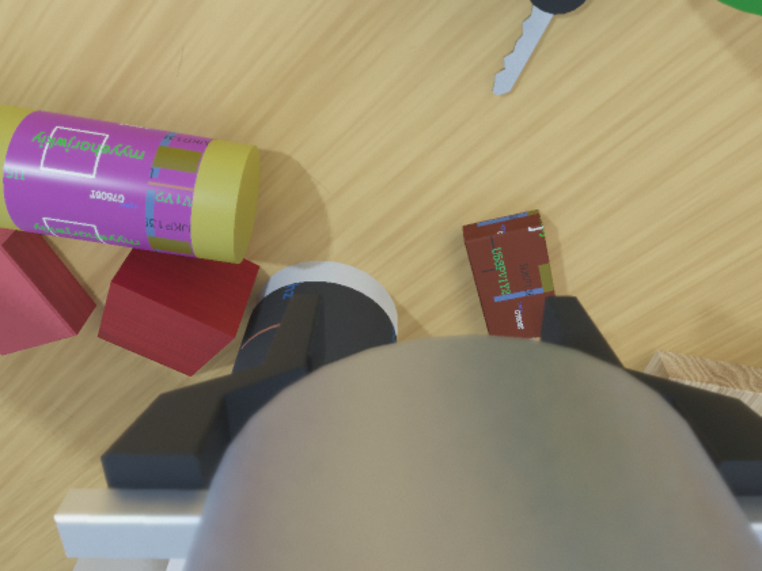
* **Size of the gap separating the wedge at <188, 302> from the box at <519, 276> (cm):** 9.3 centimetres
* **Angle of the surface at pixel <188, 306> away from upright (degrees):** 1 degree
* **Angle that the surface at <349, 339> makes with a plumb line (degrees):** 0 degrees
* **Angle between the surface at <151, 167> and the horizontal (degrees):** 52 degrees
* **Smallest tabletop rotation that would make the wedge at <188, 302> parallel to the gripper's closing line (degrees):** 58 degrees
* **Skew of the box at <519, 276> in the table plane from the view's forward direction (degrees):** 20 degrees
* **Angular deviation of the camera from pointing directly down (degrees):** 38 degrees
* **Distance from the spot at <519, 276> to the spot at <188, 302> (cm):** 13.5 centimetres
